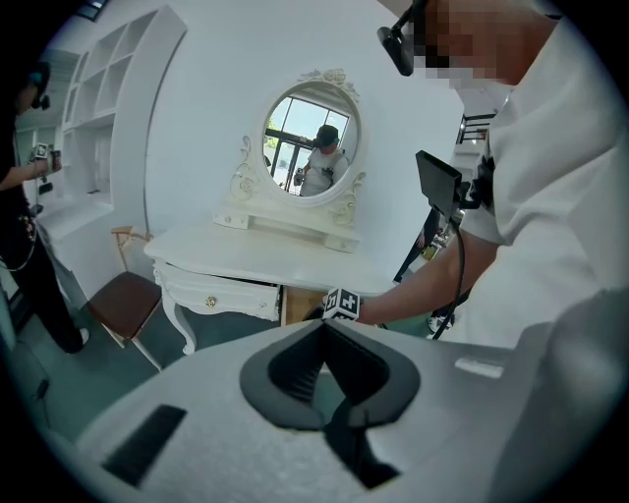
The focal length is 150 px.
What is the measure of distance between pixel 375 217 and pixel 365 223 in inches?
3.10

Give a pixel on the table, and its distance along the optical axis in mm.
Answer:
(264, 256), 556 mm

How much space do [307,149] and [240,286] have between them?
715 millimetres

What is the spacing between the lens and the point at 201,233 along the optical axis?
0.55 m

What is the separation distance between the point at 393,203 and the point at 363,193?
0.23 m

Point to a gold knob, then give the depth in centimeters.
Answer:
(211, 300), 42.0 centimeters

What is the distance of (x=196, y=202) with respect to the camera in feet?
2.25

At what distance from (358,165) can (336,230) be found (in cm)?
36.8

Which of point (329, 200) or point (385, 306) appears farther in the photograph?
point (329, 200)

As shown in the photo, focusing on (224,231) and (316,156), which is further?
(316,156)

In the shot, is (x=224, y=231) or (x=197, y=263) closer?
(x=197, y=263)

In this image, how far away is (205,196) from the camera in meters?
0.68

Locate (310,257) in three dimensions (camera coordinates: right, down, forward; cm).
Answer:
(-2.9, 3.2, 65.3)

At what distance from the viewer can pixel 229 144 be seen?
576 mm

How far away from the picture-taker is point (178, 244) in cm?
43.7

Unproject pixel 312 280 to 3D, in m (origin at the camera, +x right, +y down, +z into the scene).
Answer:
(-0.016, 0.107, 0.523)

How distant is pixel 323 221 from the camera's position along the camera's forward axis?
81.9 cm

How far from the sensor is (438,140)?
26.15 inches

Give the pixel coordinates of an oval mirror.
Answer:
(312, 137)

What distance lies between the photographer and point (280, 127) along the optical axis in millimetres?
612
